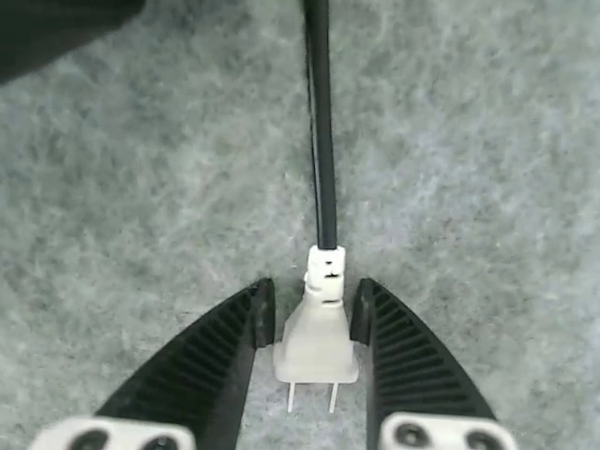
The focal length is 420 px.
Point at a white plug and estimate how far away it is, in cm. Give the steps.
Position in the image: (315, 349)
Edges: (315, 246), (315, 382)
Span in the image = 382 - 246 = 136 px
Real span ≈ 3.9 cm
Depth = focal length × real span / span in the image = 420 × 3.9 / 136 = 12.0 cm
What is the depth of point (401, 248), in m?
0.118
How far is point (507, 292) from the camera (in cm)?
12.5
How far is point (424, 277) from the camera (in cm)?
12.2
